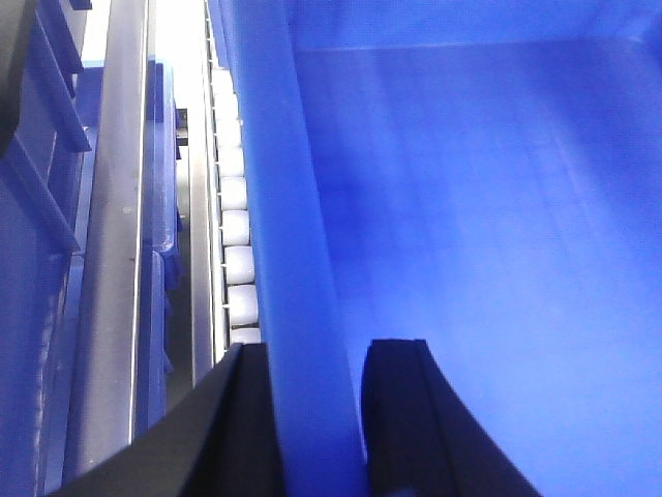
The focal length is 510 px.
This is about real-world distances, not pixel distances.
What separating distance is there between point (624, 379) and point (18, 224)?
34.2 centimetres

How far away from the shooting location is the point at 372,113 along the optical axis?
0.33 m

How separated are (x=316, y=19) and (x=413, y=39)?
2.72 inches

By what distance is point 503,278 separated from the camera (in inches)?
11.34

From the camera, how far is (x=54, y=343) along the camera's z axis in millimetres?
327

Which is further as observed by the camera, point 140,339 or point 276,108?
point 140,339

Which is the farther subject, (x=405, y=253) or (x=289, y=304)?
(x=405, y=253)

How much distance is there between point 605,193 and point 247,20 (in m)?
0.28

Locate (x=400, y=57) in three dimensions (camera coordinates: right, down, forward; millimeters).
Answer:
(56, -114, 350)

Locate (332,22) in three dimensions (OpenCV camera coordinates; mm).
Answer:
(9, -129, 329)

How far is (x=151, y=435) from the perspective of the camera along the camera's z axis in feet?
0.26

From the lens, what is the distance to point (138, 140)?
41.3 centimetres

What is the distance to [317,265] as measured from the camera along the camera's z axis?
4.25 inches

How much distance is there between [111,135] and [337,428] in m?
0.38

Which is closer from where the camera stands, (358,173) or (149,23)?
(358,173)

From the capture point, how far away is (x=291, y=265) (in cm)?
10.7

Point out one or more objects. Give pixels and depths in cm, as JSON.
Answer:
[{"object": "steel rail", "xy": [114, 259], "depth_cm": 35.5}, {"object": "blue bin", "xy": [497, 207], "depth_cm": 30.8}]

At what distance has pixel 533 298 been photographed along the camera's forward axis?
11.19 inches
